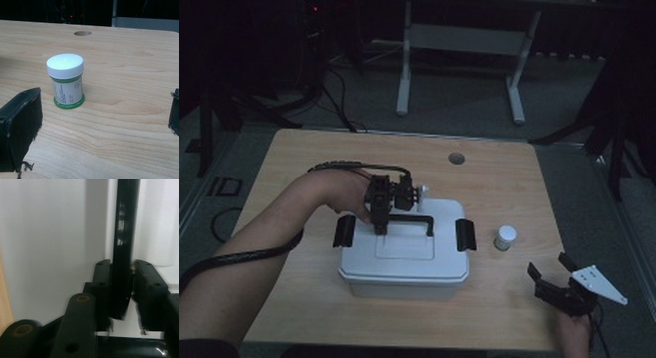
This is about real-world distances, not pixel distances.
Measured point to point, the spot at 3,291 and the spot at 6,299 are 0.7 inches apart.
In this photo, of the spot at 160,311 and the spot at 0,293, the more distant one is the spot at 0,293.
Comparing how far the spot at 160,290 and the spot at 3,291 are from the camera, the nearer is the spot at 160,290.
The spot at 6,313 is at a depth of 12.5 inches.
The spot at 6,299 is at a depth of 12.0 inches.
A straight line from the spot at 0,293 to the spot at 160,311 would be 11.6 inches long.
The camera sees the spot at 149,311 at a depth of 3.0 inches.
